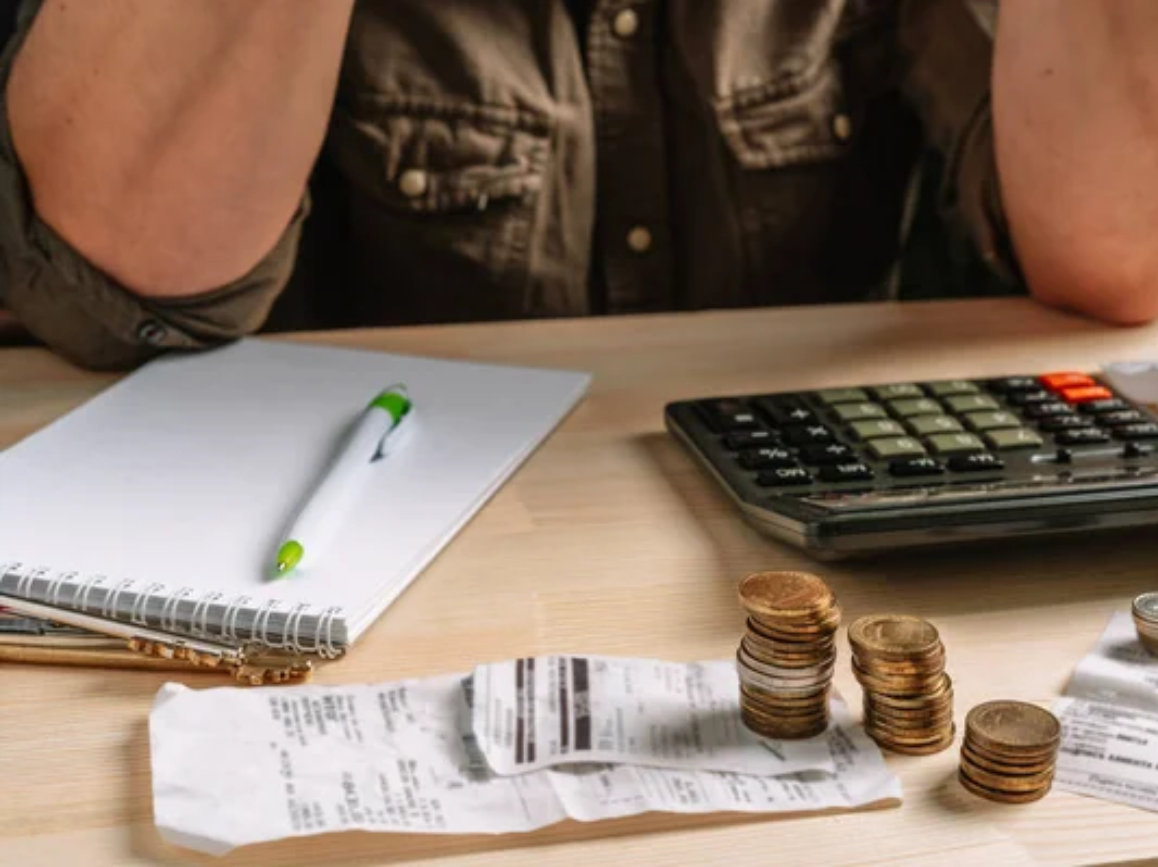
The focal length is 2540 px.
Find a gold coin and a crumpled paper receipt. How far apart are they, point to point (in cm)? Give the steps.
Gold coin: at (1013, 729), depth: about 61.2 cm
Crumpled paper receipt: at (450, 768), depth: about 61.6 cm
Offset in the image plane: about 13.6 cm
Depth offset = 61.6 - 61.2 = 0.4 cm
Total distance = sqrt(offset in the image plane^2 + depth offset^2) = sqrt(13.6^2 + 0.4^2) = 13.6 cm
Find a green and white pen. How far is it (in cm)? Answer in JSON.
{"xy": [346, 476], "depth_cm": 74.3}
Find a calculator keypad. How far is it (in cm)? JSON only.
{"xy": [928, 429], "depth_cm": 76.3}
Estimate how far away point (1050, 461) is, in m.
0.748
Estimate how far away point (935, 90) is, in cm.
104.0
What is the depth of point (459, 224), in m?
1.017
